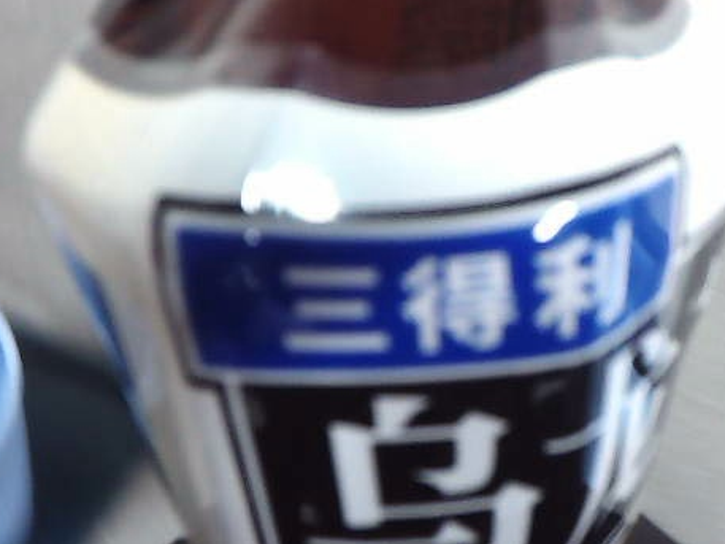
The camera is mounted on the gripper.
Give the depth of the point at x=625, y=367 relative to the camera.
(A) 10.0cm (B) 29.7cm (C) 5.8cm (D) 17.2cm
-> D
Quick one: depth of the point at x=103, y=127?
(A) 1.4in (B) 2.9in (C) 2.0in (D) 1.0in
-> C
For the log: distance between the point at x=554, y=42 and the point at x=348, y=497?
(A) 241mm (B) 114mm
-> B
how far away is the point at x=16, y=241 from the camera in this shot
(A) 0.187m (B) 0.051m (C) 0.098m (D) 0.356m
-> D
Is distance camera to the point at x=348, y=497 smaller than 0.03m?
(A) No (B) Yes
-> A
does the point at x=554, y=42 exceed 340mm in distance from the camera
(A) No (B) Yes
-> A
